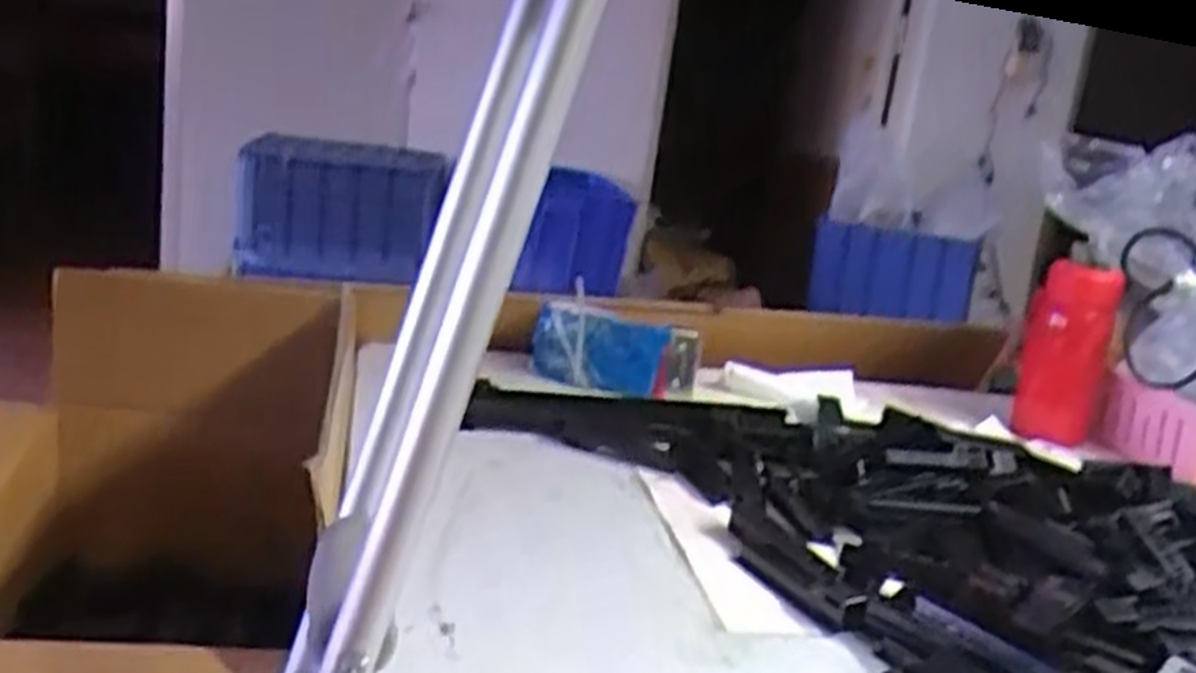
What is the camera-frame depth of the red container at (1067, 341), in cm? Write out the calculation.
Edges: (1082, 263), (1046, 441)
True size parallel to the image plane ≈ 18.2 cm
Size in pixels = √((1082 - 1046)² + (441 - 263)²) = 182 px
Focal length ≈ 1060 px
Depth = focal length · true size / size in pixels = 1060 · 18.2 / 182 = 106.0 cm
